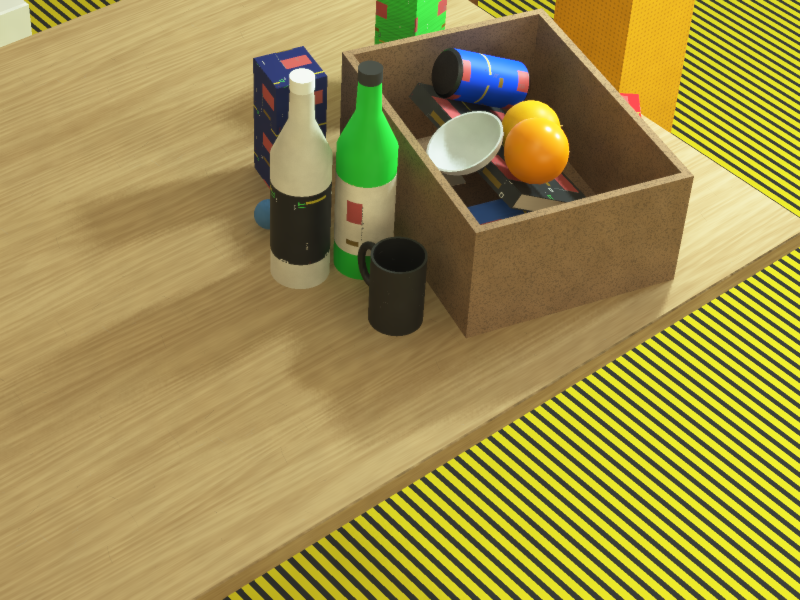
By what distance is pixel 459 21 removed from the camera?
2752mm

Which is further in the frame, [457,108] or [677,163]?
[457,108]

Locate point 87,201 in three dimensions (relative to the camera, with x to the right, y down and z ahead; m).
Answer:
(-0.415, -0.131, 2.391)

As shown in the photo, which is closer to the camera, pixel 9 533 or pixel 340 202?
pixel 9 533

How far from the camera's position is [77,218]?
7.755ft

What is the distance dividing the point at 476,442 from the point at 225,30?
88.6 cm

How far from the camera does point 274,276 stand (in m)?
2.29

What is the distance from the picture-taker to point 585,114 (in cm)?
241.5

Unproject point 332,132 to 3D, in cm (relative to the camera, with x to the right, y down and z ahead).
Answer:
(-9.5, -23.5, 252.8)

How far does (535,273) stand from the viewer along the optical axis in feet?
7.23

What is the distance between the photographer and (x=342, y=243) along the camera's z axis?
2272 mm

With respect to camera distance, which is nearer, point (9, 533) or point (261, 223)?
point (9, 533)

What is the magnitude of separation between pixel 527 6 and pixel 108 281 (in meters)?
2.40

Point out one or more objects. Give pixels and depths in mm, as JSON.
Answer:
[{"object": "bottle", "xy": [300, 192], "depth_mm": 2176}, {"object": "mug", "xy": [395, 284], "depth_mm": 2167}]

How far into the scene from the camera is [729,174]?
8.196ft

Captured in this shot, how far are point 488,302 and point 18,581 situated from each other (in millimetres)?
660

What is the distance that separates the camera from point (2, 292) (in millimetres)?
2251

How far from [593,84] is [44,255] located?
2.459 ft
